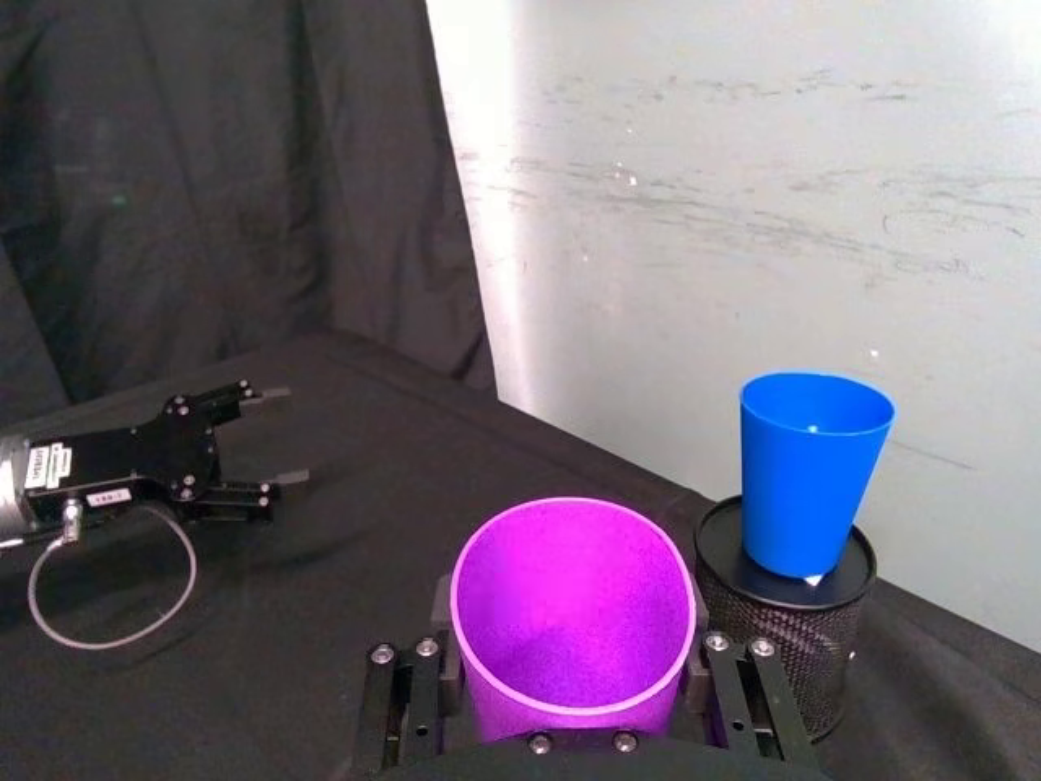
Question: i need the depth for the blue cup located at <815, 475>
Answer: 10 inches

Question: What's the depth of the purple cup located at <573, 593> in this frame?
Answer: 7 inches

Question: length the blue cup located at <815, 475> please
Answer: 4 inches

